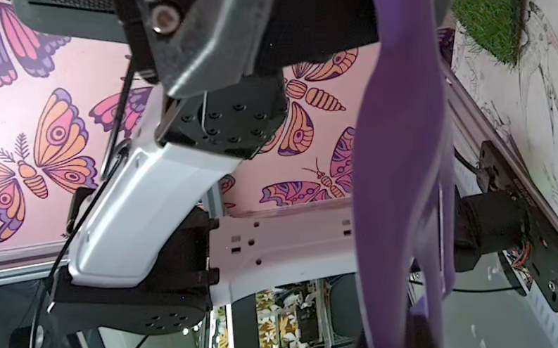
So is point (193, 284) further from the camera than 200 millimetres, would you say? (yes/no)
yes
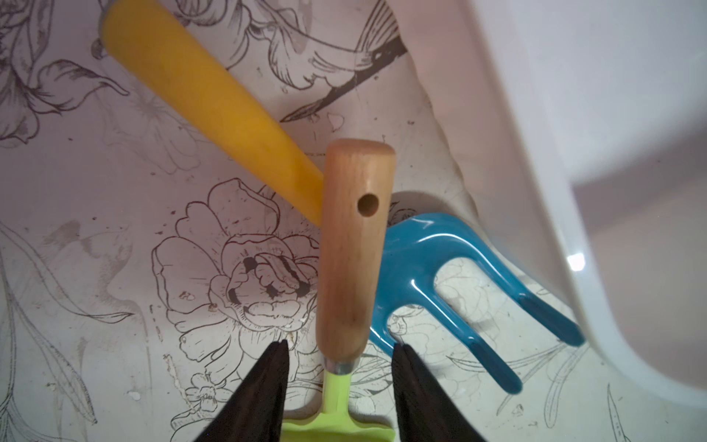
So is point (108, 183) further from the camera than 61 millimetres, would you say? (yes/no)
yes
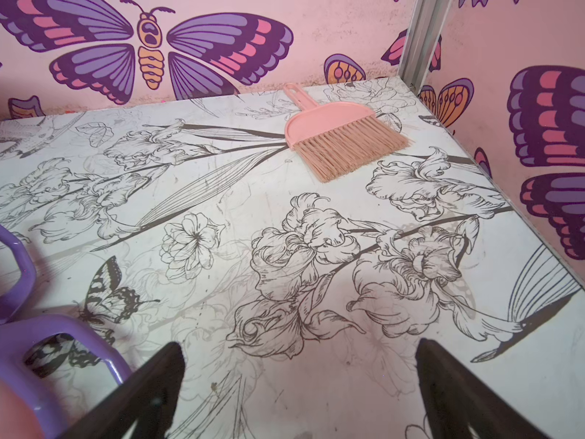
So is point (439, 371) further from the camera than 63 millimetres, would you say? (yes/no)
yes
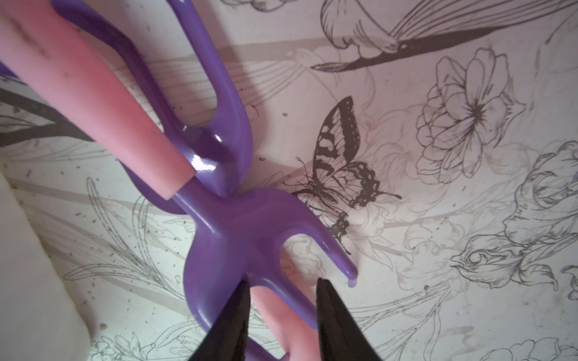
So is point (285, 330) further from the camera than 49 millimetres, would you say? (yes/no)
yes
